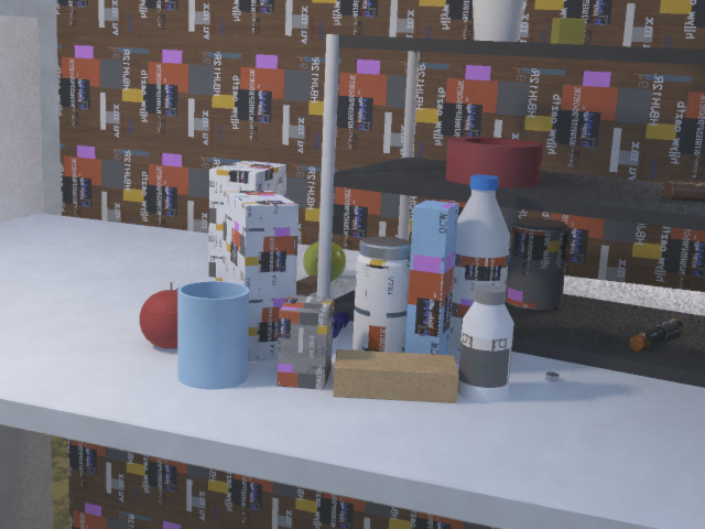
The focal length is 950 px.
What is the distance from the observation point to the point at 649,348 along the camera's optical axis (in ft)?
3.559

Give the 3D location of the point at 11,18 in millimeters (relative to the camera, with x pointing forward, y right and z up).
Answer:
(1655, -595, 430)

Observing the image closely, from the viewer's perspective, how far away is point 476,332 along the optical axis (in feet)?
3.045

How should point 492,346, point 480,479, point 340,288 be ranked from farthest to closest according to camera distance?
point 340,288 → point 492,346 → point 480,479

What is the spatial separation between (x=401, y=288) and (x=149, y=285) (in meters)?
0.454

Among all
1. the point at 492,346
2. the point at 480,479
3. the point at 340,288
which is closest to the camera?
the point at 480,479

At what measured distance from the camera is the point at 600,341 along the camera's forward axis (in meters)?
1.105

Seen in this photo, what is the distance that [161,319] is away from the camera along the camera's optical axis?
1022mm

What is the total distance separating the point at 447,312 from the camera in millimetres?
1015

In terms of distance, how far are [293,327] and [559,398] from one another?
27.7 centimetres

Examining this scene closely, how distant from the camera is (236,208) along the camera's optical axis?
1.021m

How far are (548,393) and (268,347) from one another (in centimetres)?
30.0

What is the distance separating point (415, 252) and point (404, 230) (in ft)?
1.360

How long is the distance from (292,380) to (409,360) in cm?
11.9

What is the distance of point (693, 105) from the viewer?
145.8 cm

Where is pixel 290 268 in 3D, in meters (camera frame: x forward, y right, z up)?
(1.018, -0.067, -0.004)

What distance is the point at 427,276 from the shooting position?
3.231 feet

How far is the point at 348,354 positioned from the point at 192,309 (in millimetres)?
165

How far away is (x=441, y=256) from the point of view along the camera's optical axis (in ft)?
3.200

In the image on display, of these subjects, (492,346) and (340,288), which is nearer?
(492,346)

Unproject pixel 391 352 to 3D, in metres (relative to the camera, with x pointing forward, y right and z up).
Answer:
(1.016, 0.042, -0.094)

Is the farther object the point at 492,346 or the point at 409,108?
the point at 409,108
